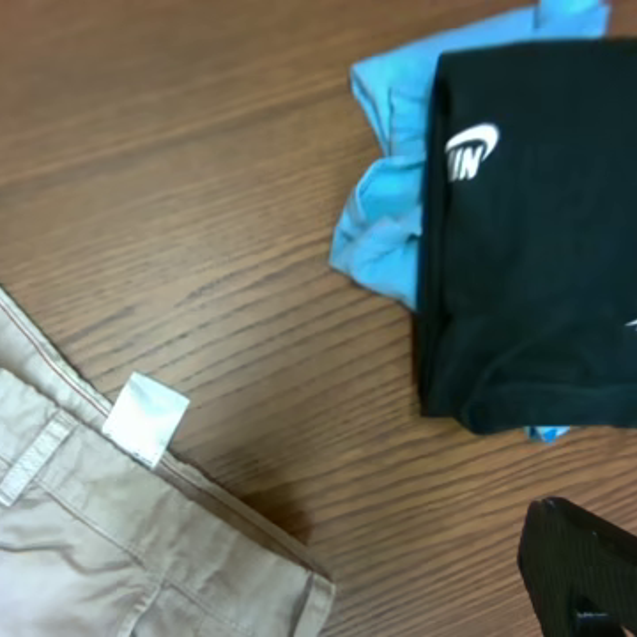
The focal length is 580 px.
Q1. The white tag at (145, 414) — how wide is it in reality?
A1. 3.6 cm

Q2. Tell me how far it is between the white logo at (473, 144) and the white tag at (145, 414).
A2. 21.9 cm

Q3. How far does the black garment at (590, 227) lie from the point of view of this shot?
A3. 26.8 cm

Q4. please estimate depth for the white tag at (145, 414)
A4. 32.1 cm

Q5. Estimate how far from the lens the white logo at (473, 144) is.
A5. 26.8 cm

